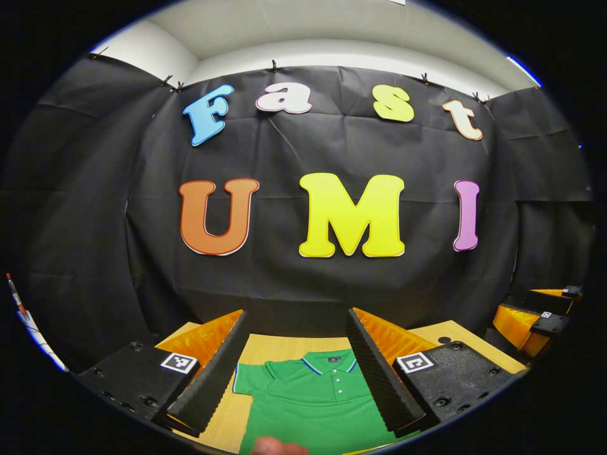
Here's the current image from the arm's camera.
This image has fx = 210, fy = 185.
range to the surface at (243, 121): 63 cm
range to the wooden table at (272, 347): 53 cm
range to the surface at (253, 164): 62 cm
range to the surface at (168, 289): 60 cm
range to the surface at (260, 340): 56 cm
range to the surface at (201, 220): 61 cm
